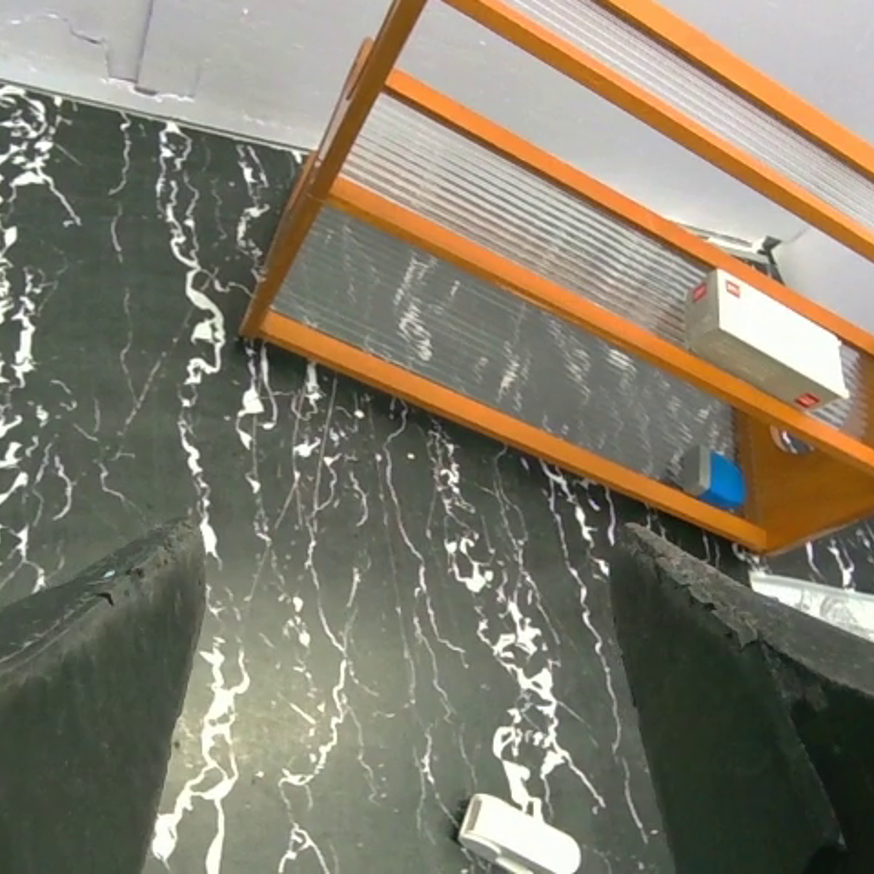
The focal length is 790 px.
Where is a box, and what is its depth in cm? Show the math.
Pixel: (751, 335)
Edge pixels: (687, 300), (846, 386)
Apparent size = √((846 - 687)² + (386 - 300)²) = 181 px
Real size ≈ 12.5 cm
Distance = focal length · real size / apparent size = 790 · 12.5 / 181 = 54.6 cm
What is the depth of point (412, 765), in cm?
48.0
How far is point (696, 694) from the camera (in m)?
0.104
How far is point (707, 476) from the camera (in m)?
0.664
